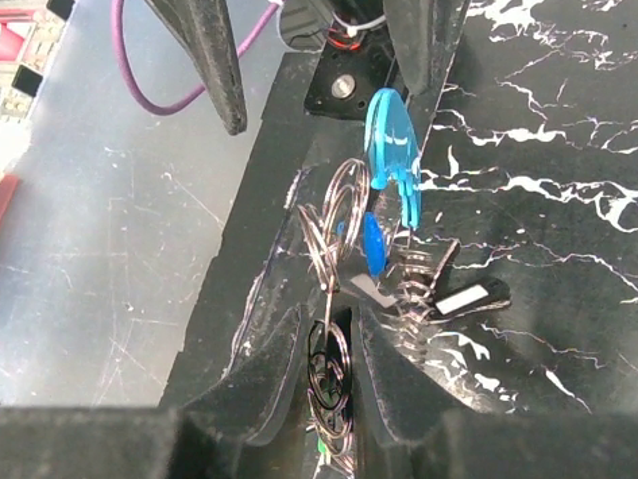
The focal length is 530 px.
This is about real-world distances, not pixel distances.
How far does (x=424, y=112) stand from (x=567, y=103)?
95 mm

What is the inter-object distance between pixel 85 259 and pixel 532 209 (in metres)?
0.417

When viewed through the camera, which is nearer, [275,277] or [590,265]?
[590,265]

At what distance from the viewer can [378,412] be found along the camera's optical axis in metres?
0.075

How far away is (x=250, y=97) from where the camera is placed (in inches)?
18.70

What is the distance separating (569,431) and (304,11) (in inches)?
19.01

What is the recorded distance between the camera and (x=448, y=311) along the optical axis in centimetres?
32.5

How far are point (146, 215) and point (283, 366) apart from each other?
43.3 centimetres

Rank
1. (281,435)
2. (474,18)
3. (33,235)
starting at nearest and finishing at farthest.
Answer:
(281,435), (474,18), (33,235)

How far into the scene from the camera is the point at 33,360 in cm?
52.5

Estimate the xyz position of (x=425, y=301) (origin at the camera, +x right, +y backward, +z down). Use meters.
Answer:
(0.068, -0.333, 0.039)

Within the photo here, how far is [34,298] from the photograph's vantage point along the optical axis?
0.553 metres

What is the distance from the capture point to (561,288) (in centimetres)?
30.0

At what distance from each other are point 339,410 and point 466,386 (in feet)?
0.657

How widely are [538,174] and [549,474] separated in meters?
0.324

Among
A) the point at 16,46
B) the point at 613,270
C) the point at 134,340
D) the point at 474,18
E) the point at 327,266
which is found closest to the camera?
the point at 327,266

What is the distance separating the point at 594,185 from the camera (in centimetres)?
30.7

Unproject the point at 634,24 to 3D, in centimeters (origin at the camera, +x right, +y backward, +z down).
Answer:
(19.6, -32.1, -13.3)

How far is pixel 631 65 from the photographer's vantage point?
1.032 feet

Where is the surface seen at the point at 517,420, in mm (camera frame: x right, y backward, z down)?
(12, -32, 11)

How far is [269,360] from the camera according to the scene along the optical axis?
0.330 ft

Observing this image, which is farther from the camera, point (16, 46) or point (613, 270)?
point (16, 46)

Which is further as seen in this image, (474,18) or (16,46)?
(16,46)
